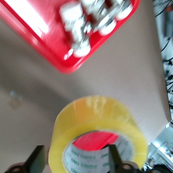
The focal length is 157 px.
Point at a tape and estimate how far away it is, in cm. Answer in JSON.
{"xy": [93, 115], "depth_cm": 16.3}
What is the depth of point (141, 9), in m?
0.416
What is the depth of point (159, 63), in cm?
61.4
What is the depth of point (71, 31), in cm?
31.7
